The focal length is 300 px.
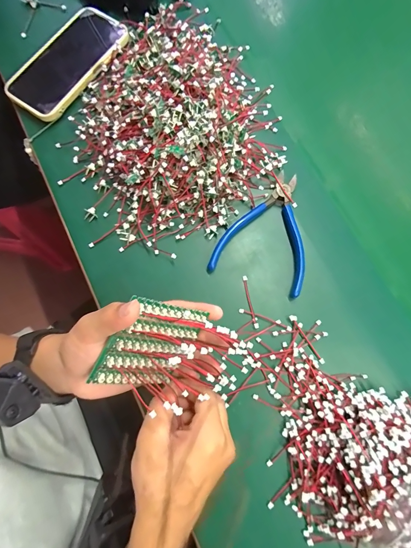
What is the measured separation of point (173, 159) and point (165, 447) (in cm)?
26.9

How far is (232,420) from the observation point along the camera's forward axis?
1.019ft

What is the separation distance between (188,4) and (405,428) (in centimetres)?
57.1

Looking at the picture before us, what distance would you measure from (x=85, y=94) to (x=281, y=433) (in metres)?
0.45

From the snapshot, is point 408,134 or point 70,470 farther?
point 408,134

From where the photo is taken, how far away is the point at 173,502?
21.7 cm

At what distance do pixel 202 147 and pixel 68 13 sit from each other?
0.980 ft

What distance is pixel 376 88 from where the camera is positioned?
83.2cm

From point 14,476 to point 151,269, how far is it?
0.893 ft

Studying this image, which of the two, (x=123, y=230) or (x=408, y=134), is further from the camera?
(x=408, y=134)

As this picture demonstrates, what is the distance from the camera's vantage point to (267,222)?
369 millimetres

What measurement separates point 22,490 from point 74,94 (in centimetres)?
46.8

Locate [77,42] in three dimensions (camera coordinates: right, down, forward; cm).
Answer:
(-17.2, -31.0, 41.0)

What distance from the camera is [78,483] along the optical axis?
0.36 m

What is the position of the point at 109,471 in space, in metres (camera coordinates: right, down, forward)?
(-0.089, 0.183, 0.274)

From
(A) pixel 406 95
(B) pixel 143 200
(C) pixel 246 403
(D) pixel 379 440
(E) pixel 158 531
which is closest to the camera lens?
(E) pixel 158 531

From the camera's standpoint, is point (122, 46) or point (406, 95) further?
point (406, 95)

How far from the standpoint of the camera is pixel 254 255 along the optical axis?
1.150ft

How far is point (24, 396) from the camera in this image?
235 mm

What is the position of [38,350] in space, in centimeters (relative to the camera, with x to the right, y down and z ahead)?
(-15.2, 7.0, 26.7)

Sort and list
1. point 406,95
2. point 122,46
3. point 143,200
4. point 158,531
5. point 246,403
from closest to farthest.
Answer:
1. point 158,531
2. point 246,403
3. point 143,200
4. point 122,46
5. point 406,95

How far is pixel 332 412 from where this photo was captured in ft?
0.96

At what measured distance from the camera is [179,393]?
280 mm
